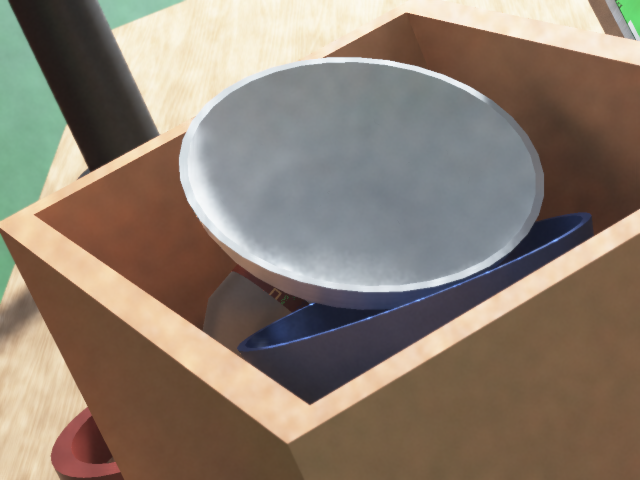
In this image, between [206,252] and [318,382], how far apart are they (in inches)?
7.17

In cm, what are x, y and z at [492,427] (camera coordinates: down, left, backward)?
(5.1, -4.7, -56.0)

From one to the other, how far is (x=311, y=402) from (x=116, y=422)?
141mm

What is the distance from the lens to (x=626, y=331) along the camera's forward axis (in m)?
0.57

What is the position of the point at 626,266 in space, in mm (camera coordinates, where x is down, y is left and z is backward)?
(7, -84, -567)

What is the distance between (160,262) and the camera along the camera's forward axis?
2.698ft

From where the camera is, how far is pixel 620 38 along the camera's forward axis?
71.3 centimetres

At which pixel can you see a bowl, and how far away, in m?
(360,180), 0.768 m

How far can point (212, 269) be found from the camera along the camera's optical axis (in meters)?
0.83

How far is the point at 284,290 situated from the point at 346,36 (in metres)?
0.18

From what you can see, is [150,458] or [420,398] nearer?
[420,398]

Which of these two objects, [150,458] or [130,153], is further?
[130,153]

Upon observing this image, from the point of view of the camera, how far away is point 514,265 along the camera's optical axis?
2.109 feet

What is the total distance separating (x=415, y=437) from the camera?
551mm

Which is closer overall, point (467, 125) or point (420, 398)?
point (420, 398)

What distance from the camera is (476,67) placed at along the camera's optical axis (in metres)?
0.81

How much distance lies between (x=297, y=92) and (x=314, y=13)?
79.2cm

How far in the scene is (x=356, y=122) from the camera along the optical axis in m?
0.78
